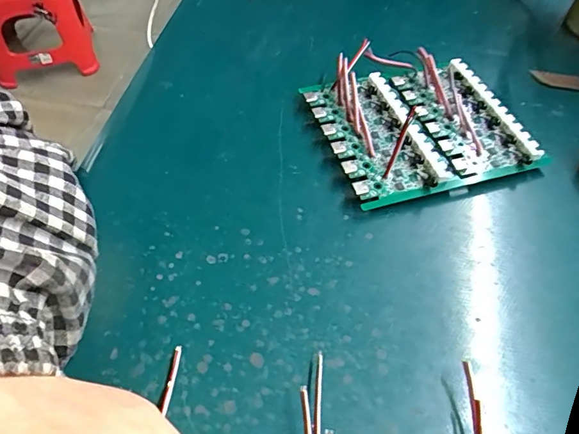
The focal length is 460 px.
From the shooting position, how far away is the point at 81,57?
136.4 cm

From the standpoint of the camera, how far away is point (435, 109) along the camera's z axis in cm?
29.6

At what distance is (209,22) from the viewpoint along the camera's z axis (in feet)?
1.208

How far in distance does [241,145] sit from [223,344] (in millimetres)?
127

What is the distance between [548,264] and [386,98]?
0.444ft

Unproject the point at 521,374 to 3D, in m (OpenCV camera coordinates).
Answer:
(0.104, 0.070, 0.207)

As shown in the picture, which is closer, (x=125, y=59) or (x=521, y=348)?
(x=521, y=348)

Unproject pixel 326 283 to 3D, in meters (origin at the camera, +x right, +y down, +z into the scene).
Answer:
(0.019, 0.033, 0.231)

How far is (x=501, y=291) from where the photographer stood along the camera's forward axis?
0.231 metres

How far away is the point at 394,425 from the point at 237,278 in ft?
0.320

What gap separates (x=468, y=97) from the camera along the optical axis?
0.299 metres

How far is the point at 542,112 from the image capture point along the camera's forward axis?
1.018 ft

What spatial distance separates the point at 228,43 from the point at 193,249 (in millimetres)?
186

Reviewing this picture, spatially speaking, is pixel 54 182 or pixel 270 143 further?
pixel 270 143

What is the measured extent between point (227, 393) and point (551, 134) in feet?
0.850

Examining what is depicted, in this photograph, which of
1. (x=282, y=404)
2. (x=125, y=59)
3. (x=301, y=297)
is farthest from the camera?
(x=125, y=59)

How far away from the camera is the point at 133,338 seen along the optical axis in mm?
211

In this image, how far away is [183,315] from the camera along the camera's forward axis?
0.218m

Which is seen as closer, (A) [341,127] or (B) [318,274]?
(B) [318,274]

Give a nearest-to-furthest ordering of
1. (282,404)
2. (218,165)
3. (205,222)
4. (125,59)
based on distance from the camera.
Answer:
(282,404), (205,222), (218,165), (125,59)

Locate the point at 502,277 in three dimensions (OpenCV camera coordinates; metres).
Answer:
(0.108, 0.031, 0.235)

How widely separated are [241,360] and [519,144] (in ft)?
0.661

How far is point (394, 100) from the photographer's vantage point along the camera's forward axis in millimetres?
295
